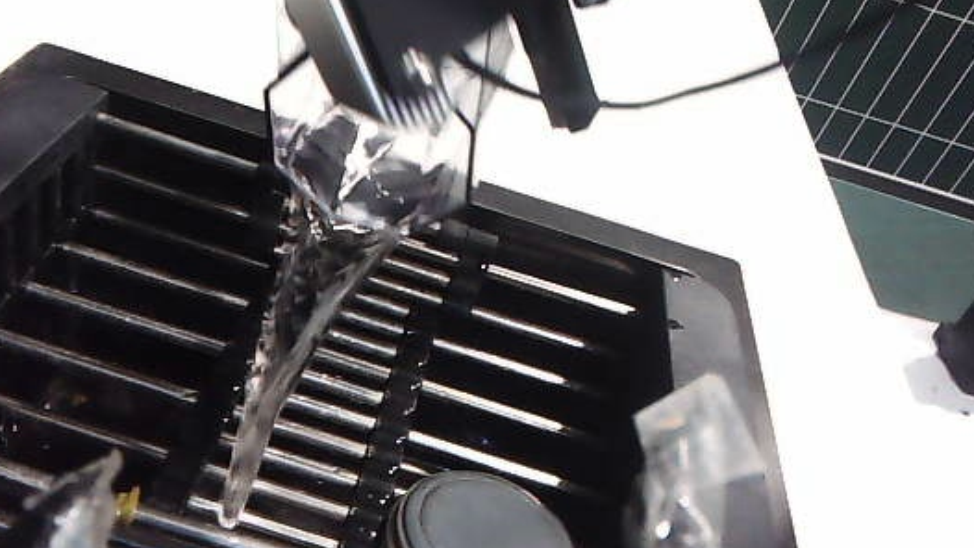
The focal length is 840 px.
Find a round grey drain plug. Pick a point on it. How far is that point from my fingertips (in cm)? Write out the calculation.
Where the fingertips would meet: pixel (355, 509), depth ≈ 9.5 cm
Round grey drain plug: pixel (480, 541), depth ≈ 34.2 cm
Ahead = object depth − fingertip depth = 34.2 − 9.5 = 24.7 cm
Right of the fingertips ≈ 2.6 cm
Down from the fingertips ≈ 11.2 cm
Total distance = √(ahead² + right² + down²) = √(24.7² + 2.6² + 11.2²) = 27.2 cm
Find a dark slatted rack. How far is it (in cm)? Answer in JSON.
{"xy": [534, 337], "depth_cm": 44.7}
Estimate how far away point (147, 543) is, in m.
0.279
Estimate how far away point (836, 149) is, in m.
2.096
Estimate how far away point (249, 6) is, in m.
0.554
